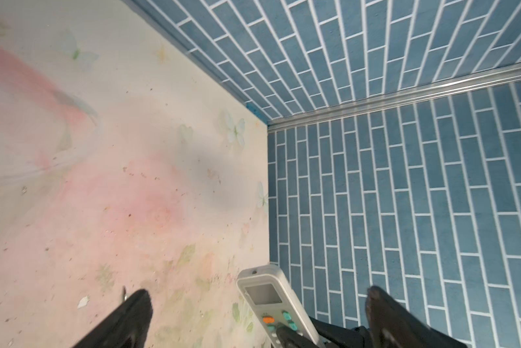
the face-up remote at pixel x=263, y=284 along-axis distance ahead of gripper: 3.3 in
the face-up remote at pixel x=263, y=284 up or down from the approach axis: down
